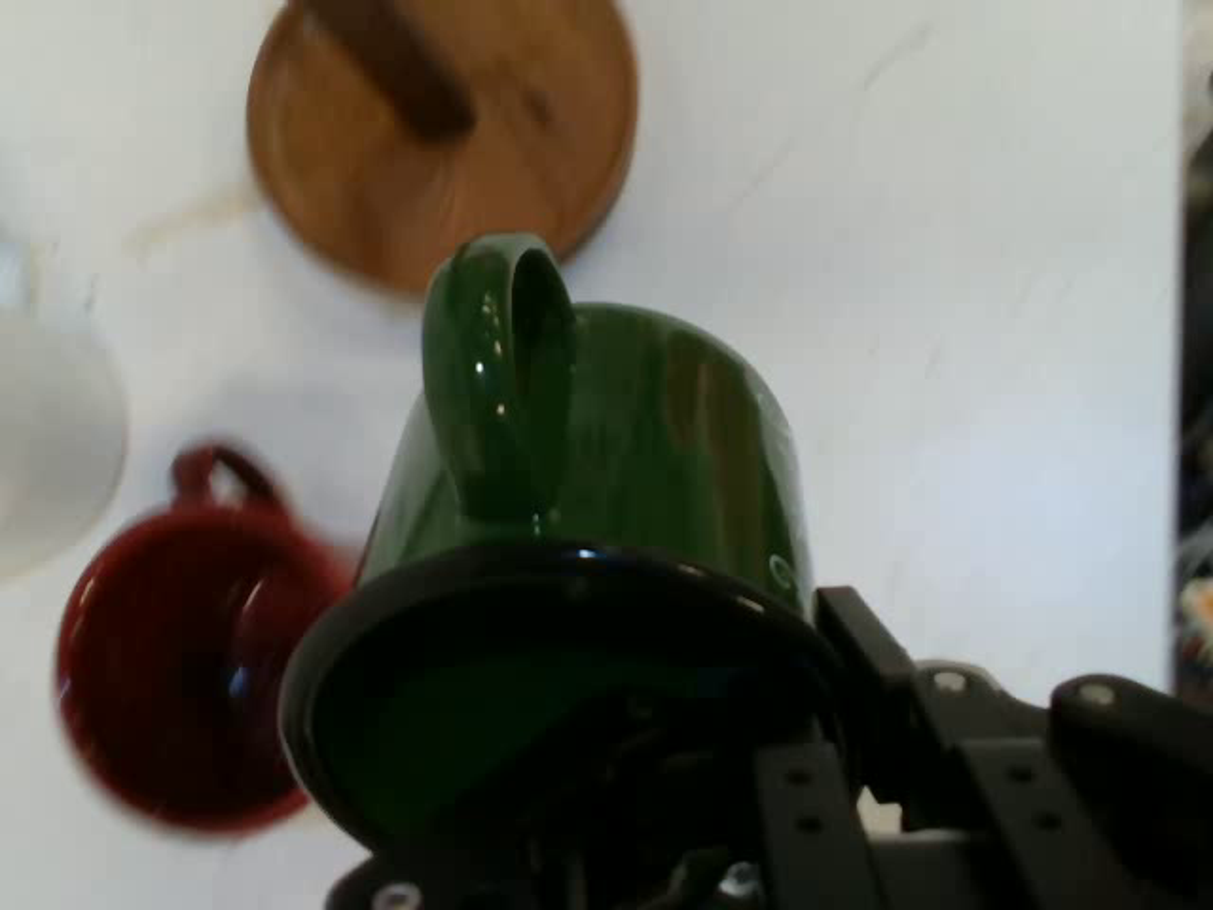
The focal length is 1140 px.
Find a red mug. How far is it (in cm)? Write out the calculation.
Pixel: (179, 683)
Edge pixels: (161, 825), (236, 449)
Apparent size = √((236 − 161)² + (825 − 449)²) = 383 px
Physical size ≈ 12.3 cm
Distance = focal length × physical size / apparent size = 1140 × 12.3 / 383 = 36.6 cm
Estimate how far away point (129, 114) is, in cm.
47.2
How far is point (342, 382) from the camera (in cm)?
43.3
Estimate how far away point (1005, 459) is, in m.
0.378
